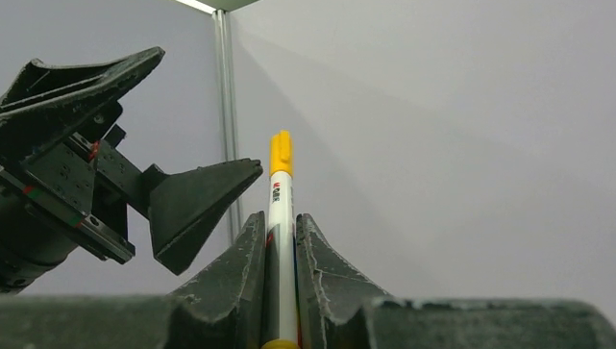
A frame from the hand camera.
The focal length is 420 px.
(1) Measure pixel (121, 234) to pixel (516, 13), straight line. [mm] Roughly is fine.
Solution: 711 mm.
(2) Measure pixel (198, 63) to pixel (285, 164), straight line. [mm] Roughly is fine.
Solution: 903 mm.
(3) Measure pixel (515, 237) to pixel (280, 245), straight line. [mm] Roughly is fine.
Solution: 667 mm.
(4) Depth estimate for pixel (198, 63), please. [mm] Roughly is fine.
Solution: 1013 mm.
